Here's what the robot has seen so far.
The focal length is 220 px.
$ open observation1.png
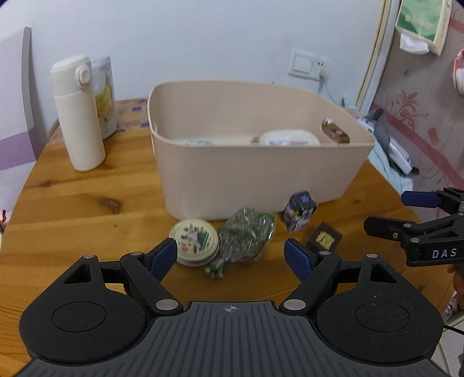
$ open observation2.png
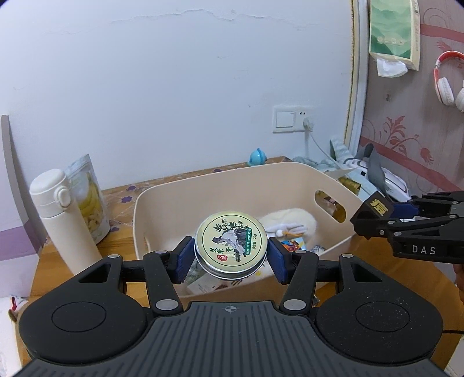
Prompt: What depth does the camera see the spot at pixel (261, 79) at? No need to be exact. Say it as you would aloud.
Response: fifty-seven centimetres

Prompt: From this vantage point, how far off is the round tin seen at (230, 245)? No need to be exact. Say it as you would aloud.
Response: fourteen centimetres

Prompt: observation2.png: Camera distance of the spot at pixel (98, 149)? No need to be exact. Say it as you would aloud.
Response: forty-eight centimetres

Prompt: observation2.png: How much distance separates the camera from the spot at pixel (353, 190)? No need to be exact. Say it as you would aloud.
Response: forty-one centimetres

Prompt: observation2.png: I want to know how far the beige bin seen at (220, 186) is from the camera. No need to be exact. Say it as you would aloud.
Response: thirty-five centimetres

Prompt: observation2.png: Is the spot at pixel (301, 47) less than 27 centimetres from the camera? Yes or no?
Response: no

